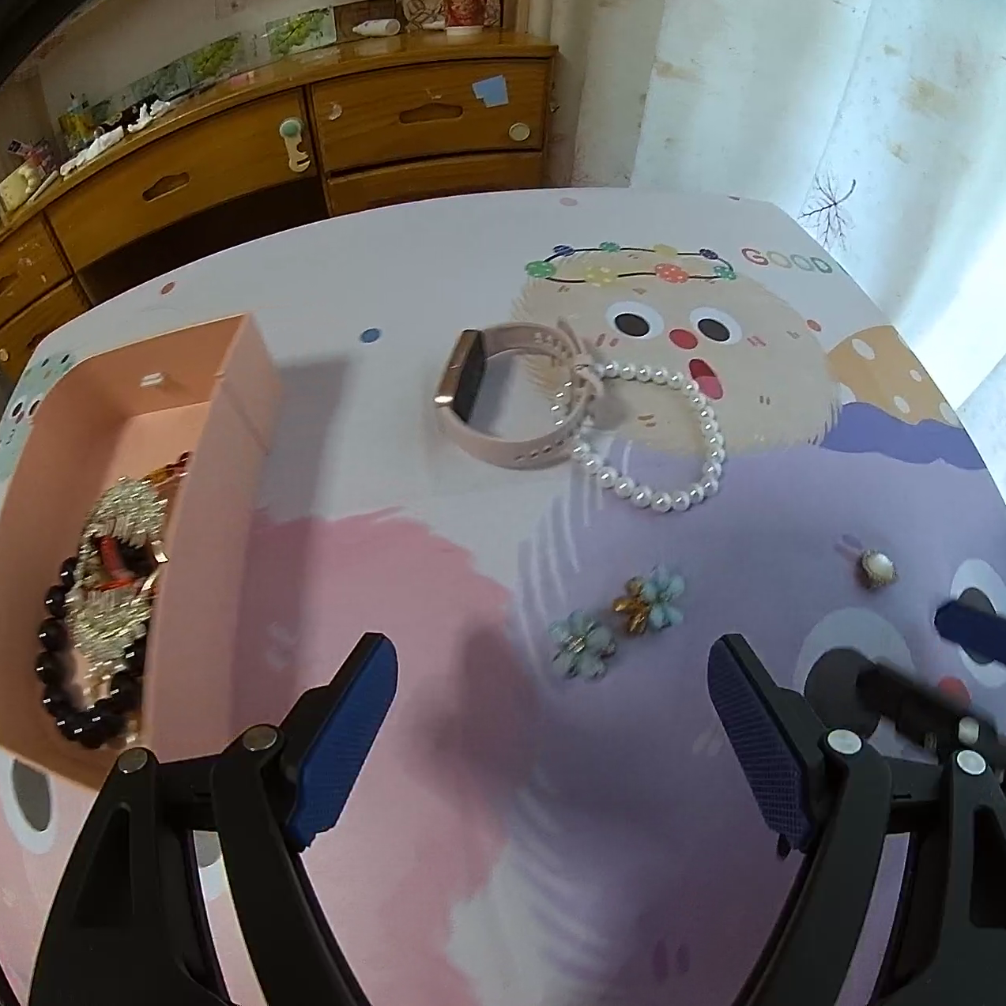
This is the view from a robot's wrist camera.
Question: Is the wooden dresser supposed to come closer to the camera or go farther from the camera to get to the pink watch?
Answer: closer

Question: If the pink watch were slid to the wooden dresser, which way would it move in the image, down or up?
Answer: up

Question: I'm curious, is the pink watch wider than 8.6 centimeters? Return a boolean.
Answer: False

